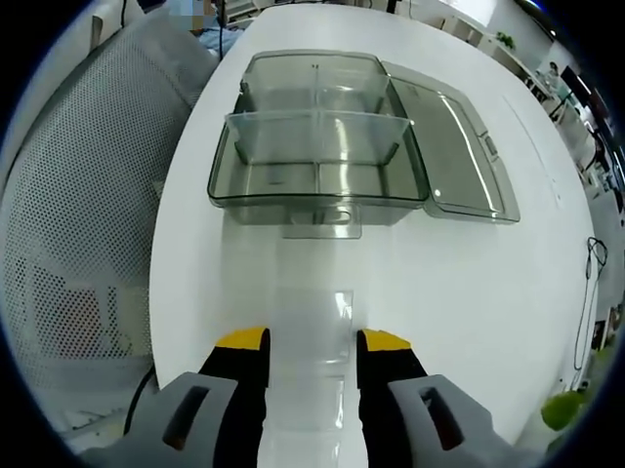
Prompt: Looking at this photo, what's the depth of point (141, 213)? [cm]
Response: It's about 14.2 cm away.

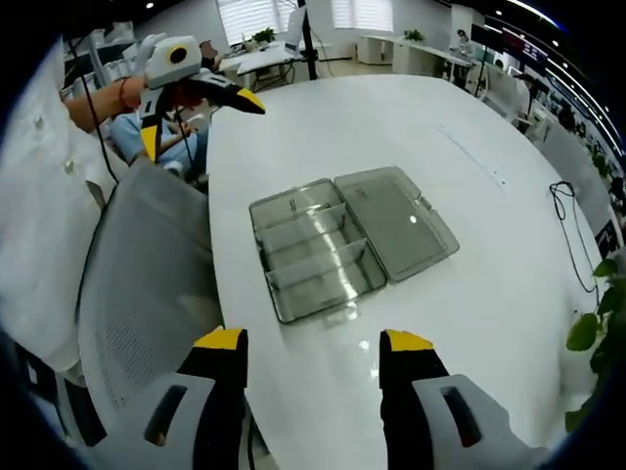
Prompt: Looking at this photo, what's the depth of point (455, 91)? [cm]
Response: It's about 62.0 cm away.

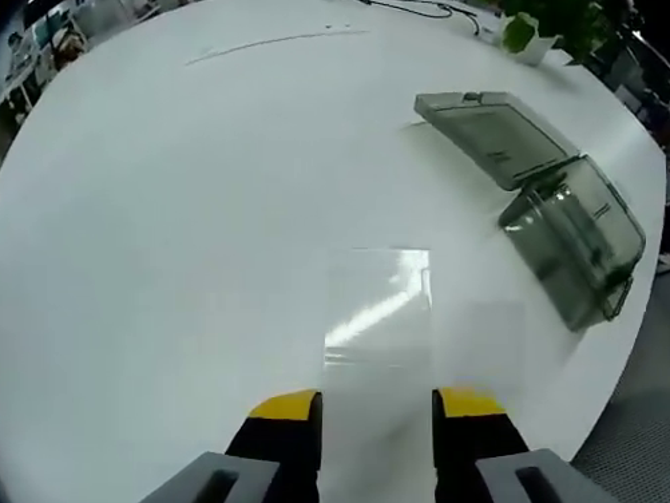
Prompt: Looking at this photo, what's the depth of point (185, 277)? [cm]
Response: It's about 15.6 cm away.

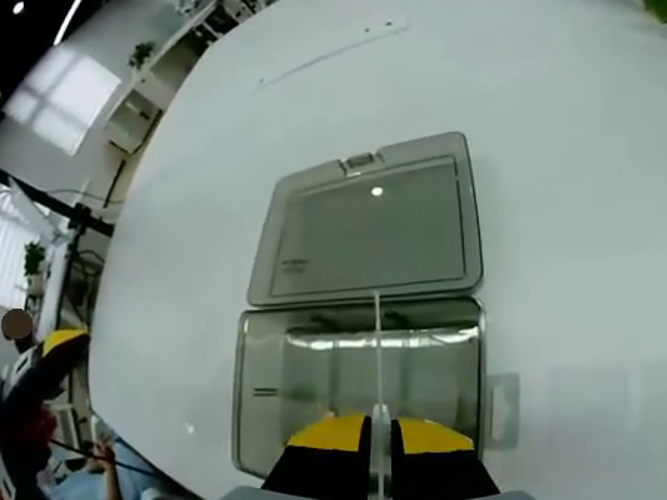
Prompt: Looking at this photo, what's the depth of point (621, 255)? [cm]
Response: It's about 13.4 cm away.

